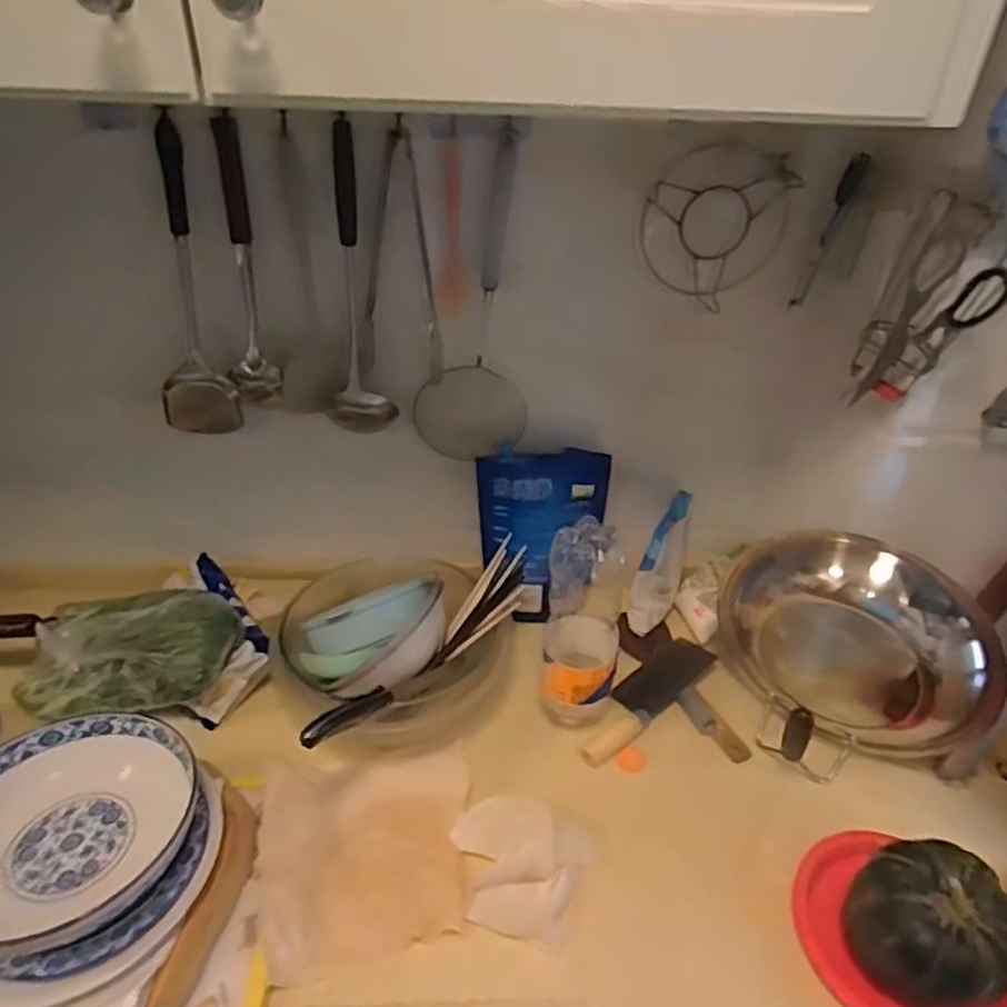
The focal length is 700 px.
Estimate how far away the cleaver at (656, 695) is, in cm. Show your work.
Endpoints: (580, 754), (700, 645)
Physical span ≈ 21.0 cm
Apparent span = √((700 - 580)² + (754 - 645)²) = 162 px
Distance = focal length · physical span / apparent span = 700 · 21.0 / 162 = 90.7 cm
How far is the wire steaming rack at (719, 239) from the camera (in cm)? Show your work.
Endpoints: (787, 153), (703, 309)
Physical span ≈ 20.8 cm
Apparent span = √((787 - 703)² + (309 - 153)²) = 177 px
Distance = focal length · physical span / apparent span = 700 · 20.8 / 177 = 82.3 cm
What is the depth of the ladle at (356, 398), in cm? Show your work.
Endpoints: (344, 112), (342, 427)
Physical span ≈ 36.9 cm
Apparent span = √((344 - 342)² + (427 - 112)²) = 315 px
Distance = focal length · physical span / apparent span = 700 · 36.9 / 315 = 82.0 cm
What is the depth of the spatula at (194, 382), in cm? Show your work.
Endpoints: (160, 111), (233, 432)
Physical span ≈ 40.8 cm
Apparent span = √((233 - 160)² + (432 - 111)²) = 329 px
Distance = focal length · physical span / apparent span = 700 · 40.8 / 329 = 86.8 cm
